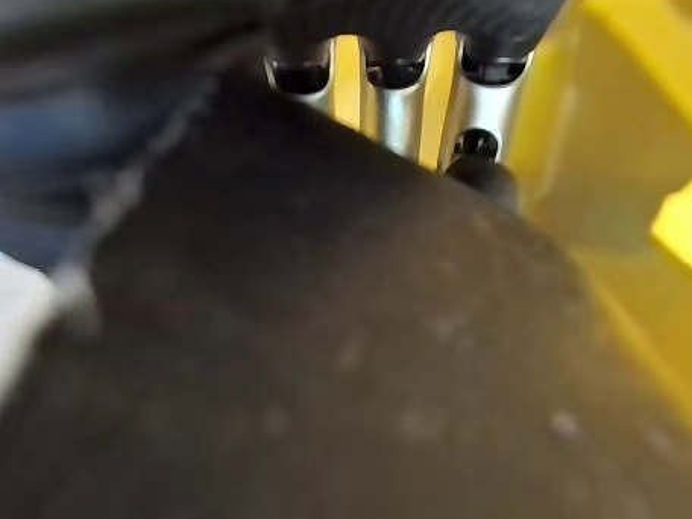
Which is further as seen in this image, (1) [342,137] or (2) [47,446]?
(1) [342,137]

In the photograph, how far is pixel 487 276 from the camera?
0.063 m

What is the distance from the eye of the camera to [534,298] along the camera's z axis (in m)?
0.063

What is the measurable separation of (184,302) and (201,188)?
0.016 meters

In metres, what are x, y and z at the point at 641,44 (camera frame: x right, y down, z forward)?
(0.090, -0.065, 0.143)

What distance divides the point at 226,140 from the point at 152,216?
1.6cm

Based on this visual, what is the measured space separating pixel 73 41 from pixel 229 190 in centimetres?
2.2

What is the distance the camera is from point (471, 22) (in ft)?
0.261

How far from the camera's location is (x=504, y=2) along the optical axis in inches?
2.99

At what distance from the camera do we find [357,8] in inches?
2.87

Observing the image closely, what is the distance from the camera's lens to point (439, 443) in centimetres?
4.8

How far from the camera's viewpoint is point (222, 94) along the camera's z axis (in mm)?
70

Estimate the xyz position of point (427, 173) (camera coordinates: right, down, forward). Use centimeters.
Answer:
(1.2, -1.3, 7.1)

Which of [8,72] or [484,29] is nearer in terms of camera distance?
[8,72]

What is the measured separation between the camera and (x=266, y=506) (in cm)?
4.1

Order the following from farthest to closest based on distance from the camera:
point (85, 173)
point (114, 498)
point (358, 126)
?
point (358, 126) > point (85, 173) > point (114, 498)

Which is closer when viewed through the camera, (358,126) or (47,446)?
(47,446)

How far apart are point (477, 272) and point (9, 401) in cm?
5.2

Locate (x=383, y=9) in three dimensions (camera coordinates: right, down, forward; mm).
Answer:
(6, -38, 74)

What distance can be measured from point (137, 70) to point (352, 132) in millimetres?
31

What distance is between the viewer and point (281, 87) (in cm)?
10.1

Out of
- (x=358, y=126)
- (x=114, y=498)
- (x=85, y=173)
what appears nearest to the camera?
(x=114, y=498)

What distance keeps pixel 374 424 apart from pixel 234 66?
0.049 m
